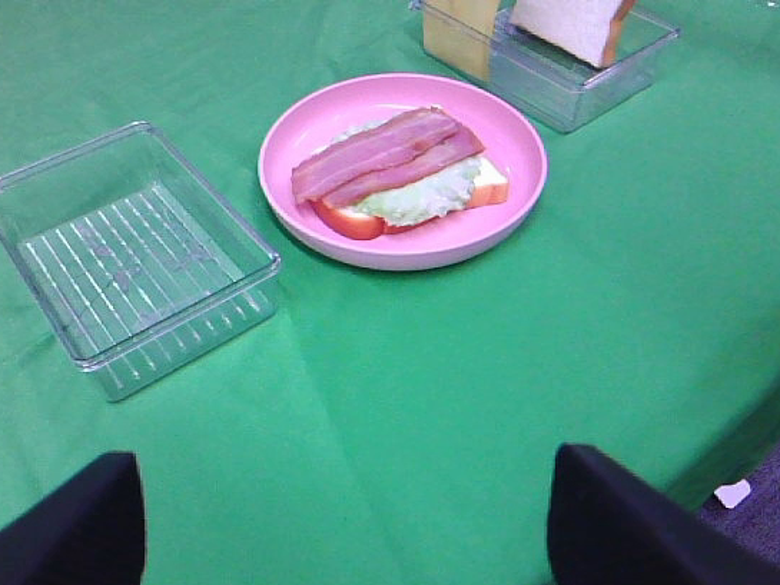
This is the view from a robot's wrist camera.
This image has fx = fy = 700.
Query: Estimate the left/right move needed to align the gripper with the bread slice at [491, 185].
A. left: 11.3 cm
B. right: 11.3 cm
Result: B. right: 11.3 cm
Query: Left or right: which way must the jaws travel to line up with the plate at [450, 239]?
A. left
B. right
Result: B. right
